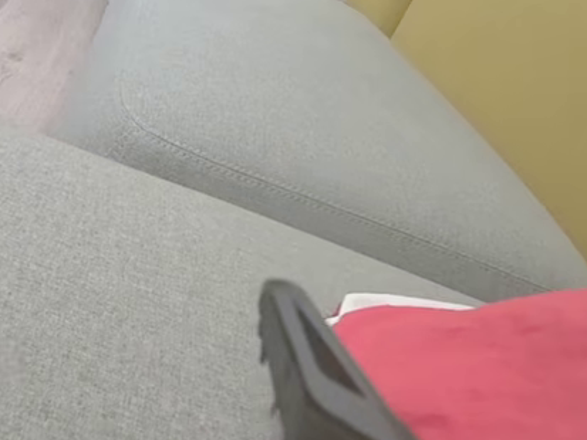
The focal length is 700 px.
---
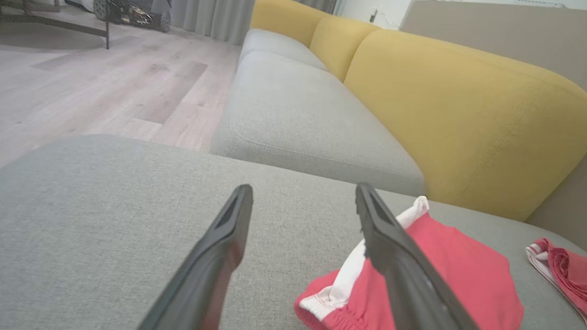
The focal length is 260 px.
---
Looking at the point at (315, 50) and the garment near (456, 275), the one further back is the point at (315, 50).
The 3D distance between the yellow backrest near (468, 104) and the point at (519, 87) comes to 0.119 m.
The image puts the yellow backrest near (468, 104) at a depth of 0.678 m.
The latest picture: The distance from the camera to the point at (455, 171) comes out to 0.679 m.
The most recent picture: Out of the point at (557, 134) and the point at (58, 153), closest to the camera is the point at (58, 153).
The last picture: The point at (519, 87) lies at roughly 0.578 m from the camera.
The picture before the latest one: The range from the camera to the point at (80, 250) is 0.317 m.
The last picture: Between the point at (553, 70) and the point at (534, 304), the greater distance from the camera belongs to the point at (553, 70).
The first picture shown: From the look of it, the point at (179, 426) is 0.251 m from the camera.
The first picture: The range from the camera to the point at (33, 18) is 1.697 m.
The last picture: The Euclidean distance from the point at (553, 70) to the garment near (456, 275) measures 0.889 m.
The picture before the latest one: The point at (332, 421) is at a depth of 0.083 m.
